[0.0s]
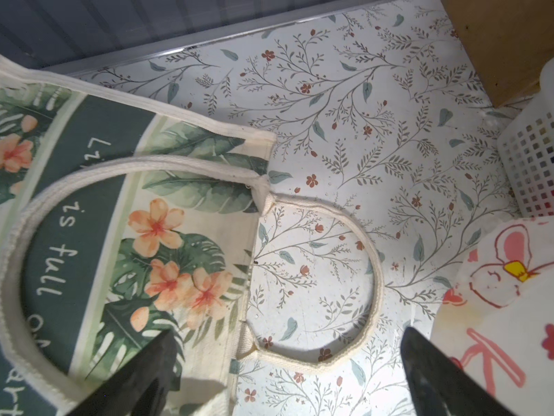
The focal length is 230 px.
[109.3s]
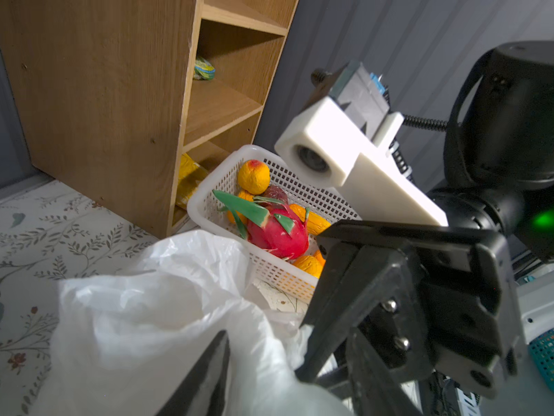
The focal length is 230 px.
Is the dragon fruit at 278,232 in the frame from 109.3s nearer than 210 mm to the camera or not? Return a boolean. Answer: false
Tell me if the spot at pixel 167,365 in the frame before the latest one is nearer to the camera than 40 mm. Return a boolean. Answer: false
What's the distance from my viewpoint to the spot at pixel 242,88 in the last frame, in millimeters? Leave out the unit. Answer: 555
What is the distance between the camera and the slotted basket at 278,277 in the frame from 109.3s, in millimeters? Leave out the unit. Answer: 383
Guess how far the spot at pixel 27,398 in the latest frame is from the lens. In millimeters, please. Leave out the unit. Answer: 242
